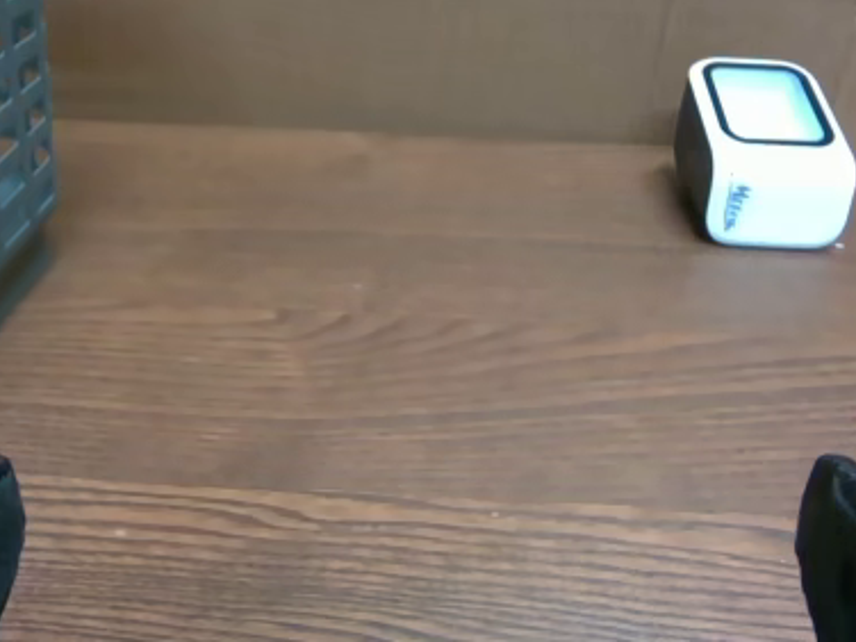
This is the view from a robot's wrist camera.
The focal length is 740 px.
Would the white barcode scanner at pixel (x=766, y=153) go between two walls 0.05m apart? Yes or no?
No.
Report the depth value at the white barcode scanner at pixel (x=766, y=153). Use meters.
0.453
